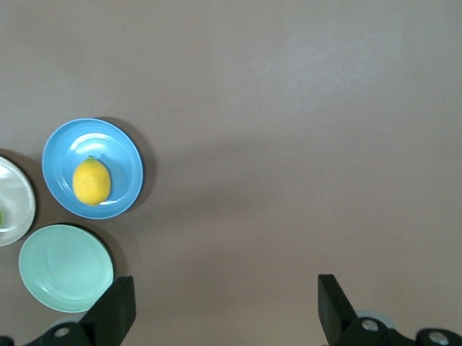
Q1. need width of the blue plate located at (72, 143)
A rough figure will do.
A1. About 8 in.

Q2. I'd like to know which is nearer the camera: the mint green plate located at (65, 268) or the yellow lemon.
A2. The yellow lemon is in front.

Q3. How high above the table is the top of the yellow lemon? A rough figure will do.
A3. Its top is 3 in up.

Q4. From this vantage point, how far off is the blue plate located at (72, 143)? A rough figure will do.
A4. Close to 23 in.

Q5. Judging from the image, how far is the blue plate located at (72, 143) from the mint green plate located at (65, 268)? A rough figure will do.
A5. I'd say 10 in.

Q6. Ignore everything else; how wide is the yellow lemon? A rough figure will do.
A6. Roughly 3 in.

